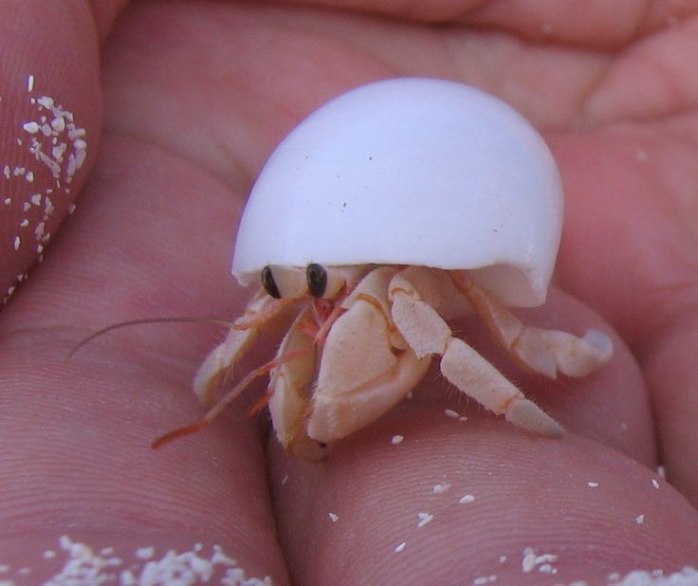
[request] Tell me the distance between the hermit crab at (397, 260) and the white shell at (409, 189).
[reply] ~0.3 centimeters
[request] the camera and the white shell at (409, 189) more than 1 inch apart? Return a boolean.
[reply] True
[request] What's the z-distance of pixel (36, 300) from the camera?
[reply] ~7.2 centimeters
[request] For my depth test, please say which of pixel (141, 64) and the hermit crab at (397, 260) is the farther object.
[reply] Pixel (141, 64)
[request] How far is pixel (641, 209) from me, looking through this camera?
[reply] ~8.9 centimeters
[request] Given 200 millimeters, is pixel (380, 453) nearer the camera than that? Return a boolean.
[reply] True
